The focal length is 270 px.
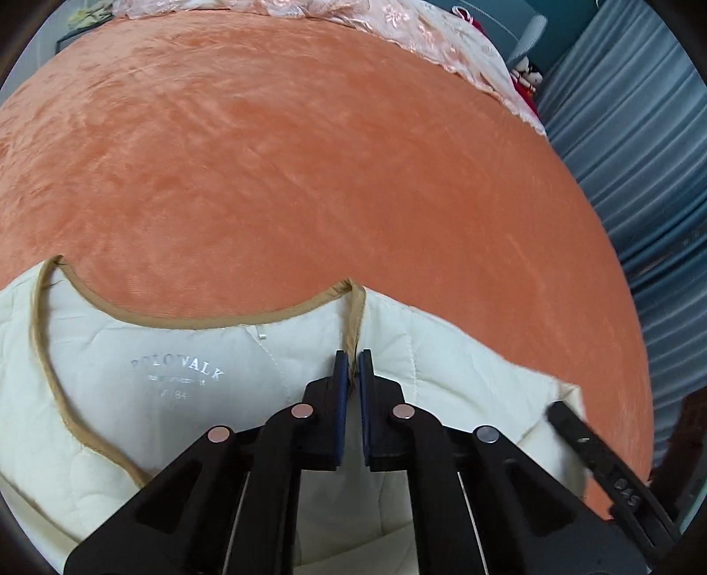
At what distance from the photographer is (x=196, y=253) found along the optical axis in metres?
0.130

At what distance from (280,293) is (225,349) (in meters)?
0.042

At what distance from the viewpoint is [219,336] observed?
0.112 meters

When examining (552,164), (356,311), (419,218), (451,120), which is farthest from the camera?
(552,164)

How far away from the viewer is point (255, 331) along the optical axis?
0.120 metres

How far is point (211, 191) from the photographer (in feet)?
0.486

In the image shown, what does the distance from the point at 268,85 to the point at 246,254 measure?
21.9 centimetres

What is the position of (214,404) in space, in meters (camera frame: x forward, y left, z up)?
(0.096, 0.059, -0.049)

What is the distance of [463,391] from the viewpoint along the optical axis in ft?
0.445

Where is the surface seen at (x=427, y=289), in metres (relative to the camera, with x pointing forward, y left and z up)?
(0.177, -0.049, -0.001)

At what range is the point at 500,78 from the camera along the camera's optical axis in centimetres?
70.5

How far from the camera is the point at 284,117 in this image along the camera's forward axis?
20.4 cm

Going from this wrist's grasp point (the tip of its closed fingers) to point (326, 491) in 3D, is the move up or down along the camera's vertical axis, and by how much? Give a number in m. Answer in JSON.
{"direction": "down", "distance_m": 0.056}

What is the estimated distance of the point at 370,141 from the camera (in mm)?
230

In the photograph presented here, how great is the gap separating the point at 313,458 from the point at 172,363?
75 mm

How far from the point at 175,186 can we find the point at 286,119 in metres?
0.120

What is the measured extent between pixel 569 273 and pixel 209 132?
1.526ft

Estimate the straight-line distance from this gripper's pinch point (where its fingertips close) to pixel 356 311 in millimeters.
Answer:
24

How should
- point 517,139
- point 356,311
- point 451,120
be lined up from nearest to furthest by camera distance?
point 356,311 < point 451,120 < point 517,139

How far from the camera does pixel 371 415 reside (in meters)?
0.080

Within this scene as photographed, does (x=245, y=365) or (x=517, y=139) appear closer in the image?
(x=245, y=365)

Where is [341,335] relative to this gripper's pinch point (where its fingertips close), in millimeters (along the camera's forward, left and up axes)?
(5, 6, 11)

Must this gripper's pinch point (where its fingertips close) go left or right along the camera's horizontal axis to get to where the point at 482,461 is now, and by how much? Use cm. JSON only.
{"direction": "right", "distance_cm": 3.4}

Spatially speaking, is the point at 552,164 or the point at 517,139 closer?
the point at 517,139

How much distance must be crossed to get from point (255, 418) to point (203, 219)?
0.112 metres

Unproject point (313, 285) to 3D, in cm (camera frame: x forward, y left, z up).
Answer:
(14.8, 2.2, 0.1)

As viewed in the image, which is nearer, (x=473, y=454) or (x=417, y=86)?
(x=473, y=454)
